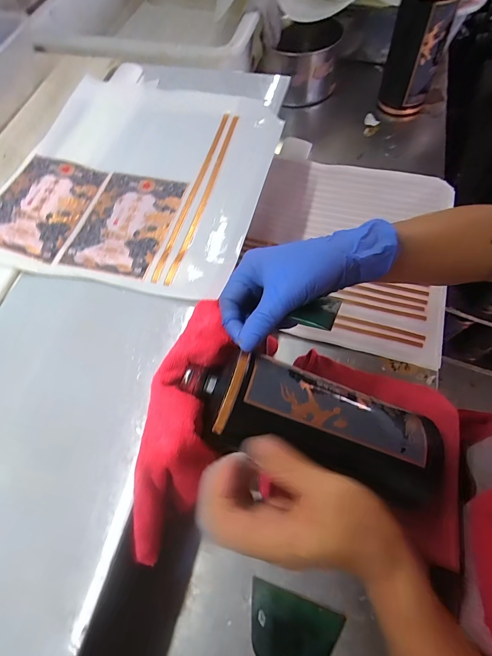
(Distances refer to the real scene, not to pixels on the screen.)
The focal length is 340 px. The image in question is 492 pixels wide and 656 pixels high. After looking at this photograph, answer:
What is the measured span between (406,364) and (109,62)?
0.58 meters

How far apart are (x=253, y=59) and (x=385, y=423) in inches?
28.82

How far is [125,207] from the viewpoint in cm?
37.5

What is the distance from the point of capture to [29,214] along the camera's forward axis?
1.209 feet

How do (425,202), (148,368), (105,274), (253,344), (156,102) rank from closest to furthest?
1. (253,344)
2. (148,368)
3. (105,274)
4. (156,102)
5. (425,202)

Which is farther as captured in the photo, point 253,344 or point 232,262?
point 232,262

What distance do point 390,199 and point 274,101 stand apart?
216 millimetres

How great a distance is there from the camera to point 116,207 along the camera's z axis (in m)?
0.38

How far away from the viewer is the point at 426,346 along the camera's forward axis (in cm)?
40.5

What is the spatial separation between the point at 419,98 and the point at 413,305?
37.7 cm

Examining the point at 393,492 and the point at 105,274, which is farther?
the point at 105,274

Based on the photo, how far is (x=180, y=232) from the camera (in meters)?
0.36

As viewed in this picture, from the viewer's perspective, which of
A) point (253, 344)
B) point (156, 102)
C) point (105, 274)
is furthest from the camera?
point (156, 102)

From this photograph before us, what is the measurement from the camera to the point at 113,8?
0.76 m

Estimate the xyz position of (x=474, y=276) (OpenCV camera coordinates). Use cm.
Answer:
(22.5, -5.2, 34.1)

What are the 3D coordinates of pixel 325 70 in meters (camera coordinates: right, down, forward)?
(0.131, -0.426, 0.559)

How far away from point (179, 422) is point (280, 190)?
1.297ft

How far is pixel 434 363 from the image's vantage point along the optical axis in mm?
397

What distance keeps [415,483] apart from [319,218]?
0.37 metres

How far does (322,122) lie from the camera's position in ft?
1.93

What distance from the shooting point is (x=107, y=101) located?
17.42 inches

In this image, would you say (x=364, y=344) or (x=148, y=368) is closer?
(x=148, y=368)

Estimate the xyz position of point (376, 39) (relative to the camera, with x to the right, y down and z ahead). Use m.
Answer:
(0.228, -0.507, 0.592)
